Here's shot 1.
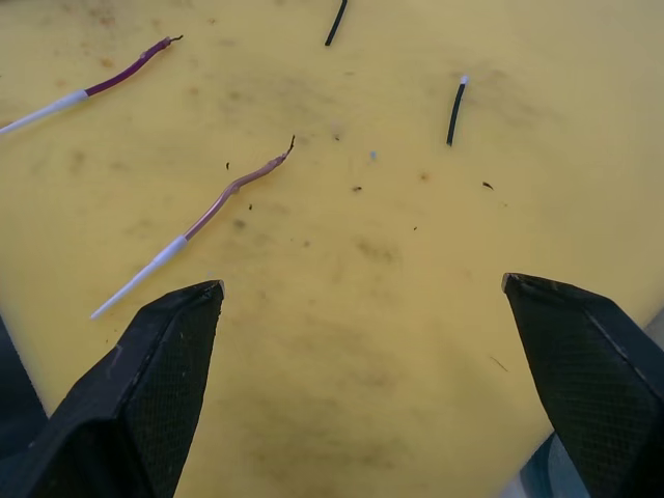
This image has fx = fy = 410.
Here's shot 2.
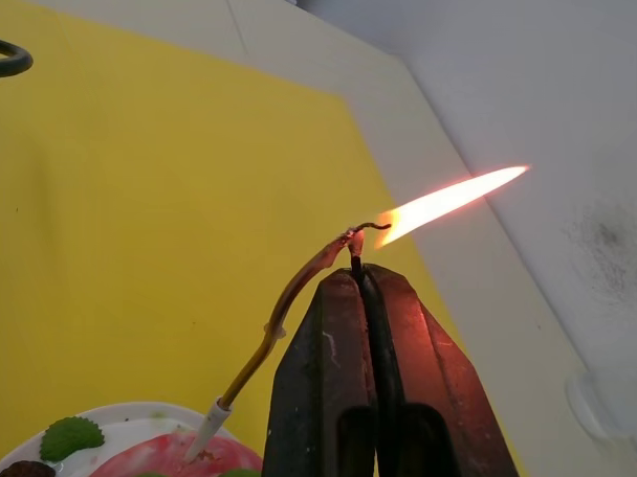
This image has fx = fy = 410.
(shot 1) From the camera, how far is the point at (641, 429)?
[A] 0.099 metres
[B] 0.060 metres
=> B
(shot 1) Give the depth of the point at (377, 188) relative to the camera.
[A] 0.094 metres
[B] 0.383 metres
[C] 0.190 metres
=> C
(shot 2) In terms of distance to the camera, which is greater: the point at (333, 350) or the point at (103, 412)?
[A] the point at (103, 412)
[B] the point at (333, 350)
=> A
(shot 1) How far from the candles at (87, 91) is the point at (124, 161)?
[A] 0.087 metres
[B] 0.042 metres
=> B
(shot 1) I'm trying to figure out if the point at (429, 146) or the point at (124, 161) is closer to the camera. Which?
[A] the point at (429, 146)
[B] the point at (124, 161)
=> B
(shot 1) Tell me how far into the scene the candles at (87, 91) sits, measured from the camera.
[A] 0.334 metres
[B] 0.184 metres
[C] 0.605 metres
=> B
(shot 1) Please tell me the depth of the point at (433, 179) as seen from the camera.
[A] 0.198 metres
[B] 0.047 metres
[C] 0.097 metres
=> A
